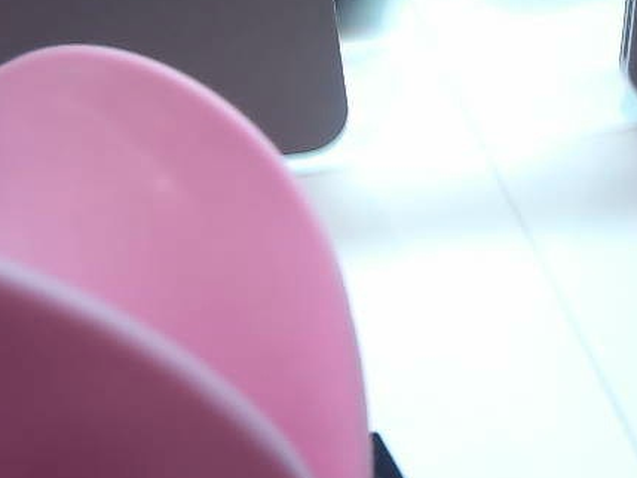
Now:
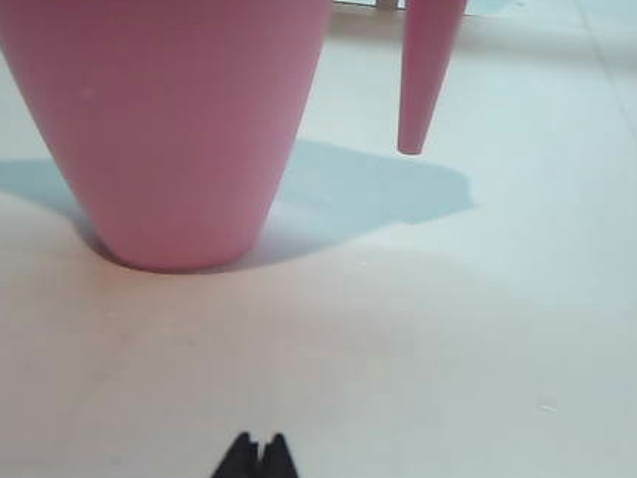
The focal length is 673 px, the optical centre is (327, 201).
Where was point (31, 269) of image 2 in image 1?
out of view
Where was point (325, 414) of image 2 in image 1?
out of view
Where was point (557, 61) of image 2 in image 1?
[458, 232]
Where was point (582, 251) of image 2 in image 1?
out of view
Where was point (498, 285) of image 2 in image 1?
out of view
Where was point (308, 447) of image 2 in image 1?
out of view
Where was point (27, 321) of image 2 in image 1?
out of view
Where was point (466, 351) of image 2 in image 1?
out of view
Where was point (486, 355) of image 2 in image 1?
out of view
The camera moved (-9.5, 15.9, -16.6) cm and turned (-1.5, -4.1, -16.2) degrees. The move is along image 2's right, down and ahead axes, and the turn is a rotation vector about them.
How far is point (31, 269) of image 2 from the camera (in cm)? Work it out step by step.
Same point in image 1: out of view, so can't triangulate
Depth by eye: about 33.1 cm
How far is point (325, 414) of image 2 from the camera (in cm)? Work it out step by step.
Same point in image 1: out of view, so can't triangulate
Depth by eye: about 26.8 cm
